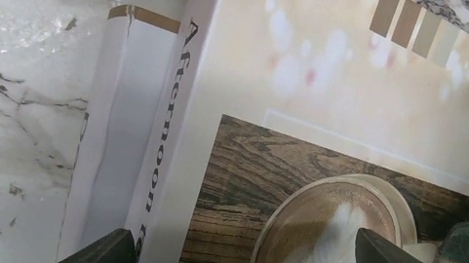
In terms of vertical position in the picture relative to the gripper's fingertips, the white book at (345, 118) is further up.
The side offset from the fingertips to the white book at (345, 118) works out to 35 mm to the right.
